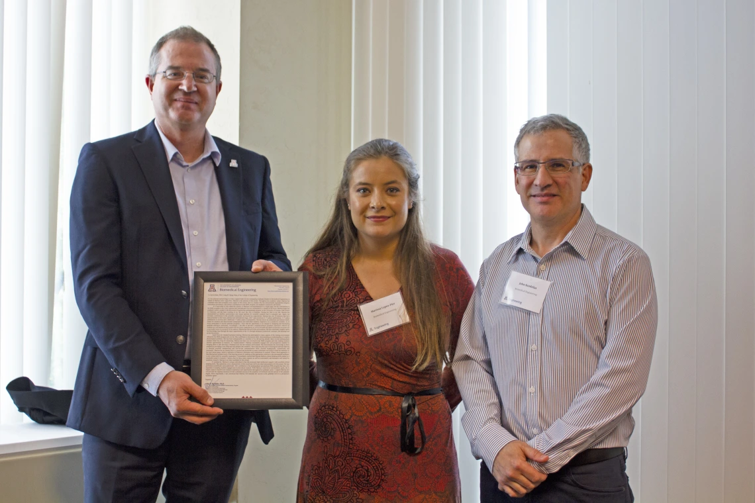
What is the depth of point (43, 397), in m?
2.615
